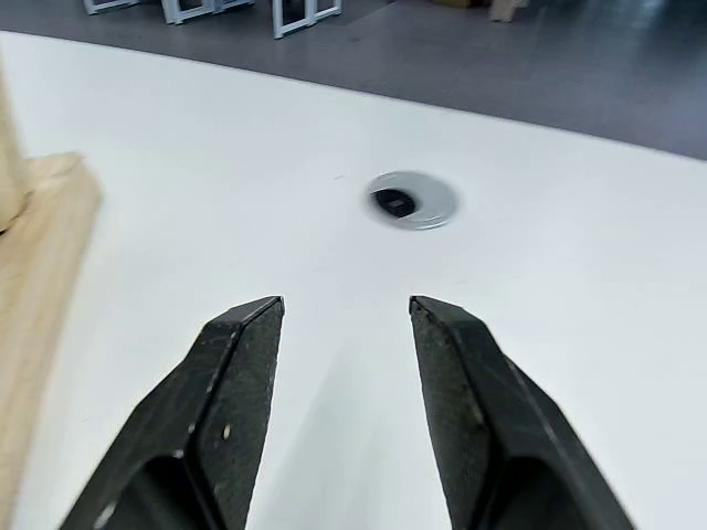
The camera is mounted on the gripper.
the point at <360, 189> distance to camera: 21cm
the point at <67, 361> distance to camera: 13cm
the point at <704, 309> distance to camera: 15cm
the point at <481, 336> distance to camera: 7cm
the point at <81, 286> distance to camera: 15cm
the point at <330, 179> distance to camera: 22cm
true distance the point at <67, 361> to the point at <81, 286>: 4cm
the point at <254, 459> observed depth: 7cm
